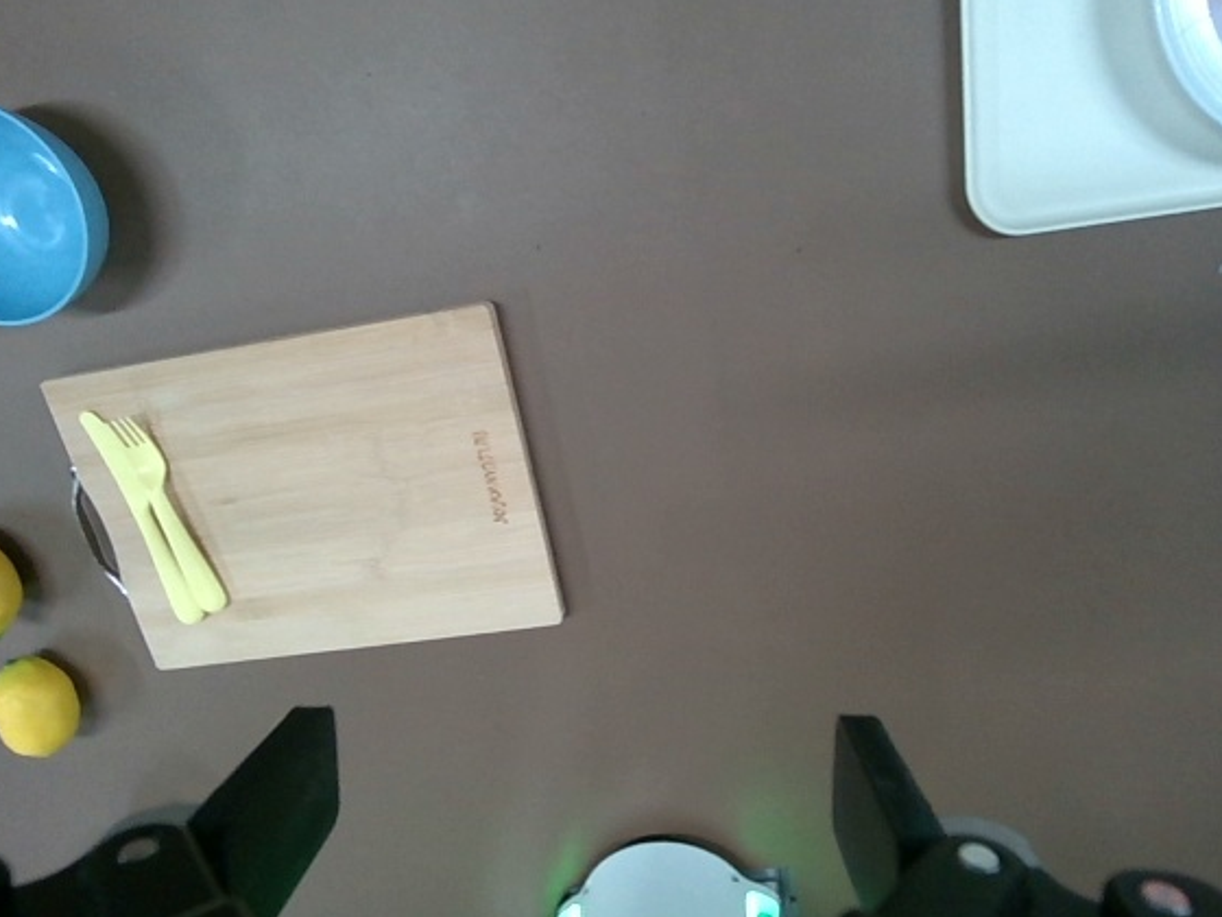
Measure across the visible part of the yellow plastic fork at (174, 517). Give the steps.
Real size ≈ 15.5 cm
Edge pixels: (126, 418), (219, 610)
Size in the image = √((219 - 126)² + (610 - 418)²) = 213 px
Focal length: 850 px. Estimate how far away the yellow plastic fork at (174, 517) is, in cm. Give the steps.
Depth = focal length × real size / size in the image = 850 × 15.5 / 213 = 61.9 cm
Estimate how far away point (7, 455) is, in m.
0.622
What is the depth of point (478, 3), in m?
0.504
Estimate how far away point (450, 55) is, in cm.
51.4
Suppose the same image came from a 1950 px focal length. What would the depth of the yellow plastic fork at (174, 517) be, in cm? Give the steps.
Depth = focal length × real size / size in the image = 1950 × 15.5 / 213 = 141.9 cm
